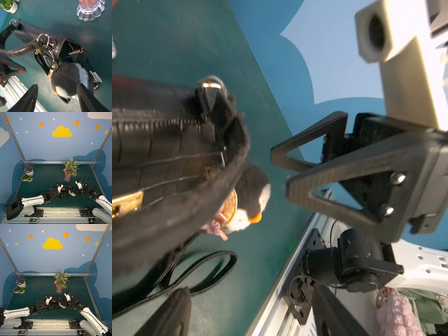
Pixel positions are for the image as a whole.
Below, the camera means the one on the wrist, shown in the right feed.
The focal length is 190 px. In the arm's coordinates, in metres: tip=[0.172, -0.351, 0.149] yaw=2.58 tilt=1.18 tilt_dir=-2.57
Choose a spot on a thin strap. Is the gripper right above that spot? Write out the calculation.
Thin strap: at (232, 262)
Spot straight below the gripper: (151, 282)
Error right in the image ≈ 0.097 m
Error up in the image ≈ 0.024 m
Image right, in the arm's axes = (cos(yaw), sin(yaw)) = (cos(2.58), sin(2.58)) = (-0.846, 0.533)
Image up, in the arm's axes = (-sin(yaw), cos(yaw)) = (-0.533, -0.846)
Move = error right × image right + error up × image up = 0.097 × (-0.846, 0.533) + 0.024 × (-0.533, -0.846) = (-0.095, 0.031) m
New position = tip + move = (0.172, -0.351) + (-0.095, 0.031) = (0.077, -0.320) m
Length of the move = √((-0.095)² + 0.031²) = 0.100 m
Lined up (within 0.02 m)? 0.100 ≥ 0.02, so no
